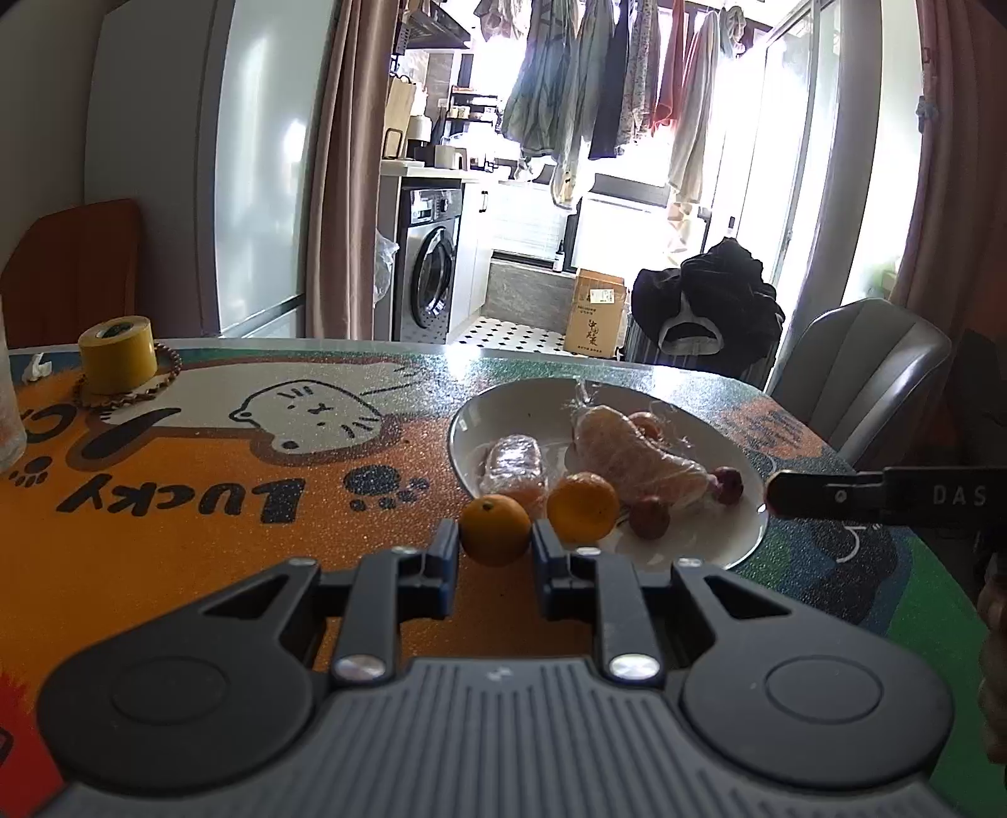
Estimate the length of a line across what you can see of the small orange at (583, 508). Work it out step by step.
Physical size ~ 3.9 cm
Opposite edges: (567, 475), (599, 539)
Apparent size = sqrt((599 - 567)**2 + (539 - 475)**2) = 72 px
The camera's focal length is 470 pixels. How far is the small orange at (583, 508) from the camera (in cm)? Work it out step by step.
Depth = focal length * physical size / apparent size = 470 * 3.9 / 72 = 25.5 cm
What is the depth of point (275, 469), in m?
0.28
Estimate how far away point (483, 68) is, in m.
2.26
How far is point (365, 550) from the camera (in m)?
0.24
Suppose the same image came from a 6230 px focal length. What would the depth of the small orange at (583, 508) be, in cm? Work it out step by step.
Depth = focal length * physical size / apparent size = 6230 * 3.9 / 72 = 337.5 cm
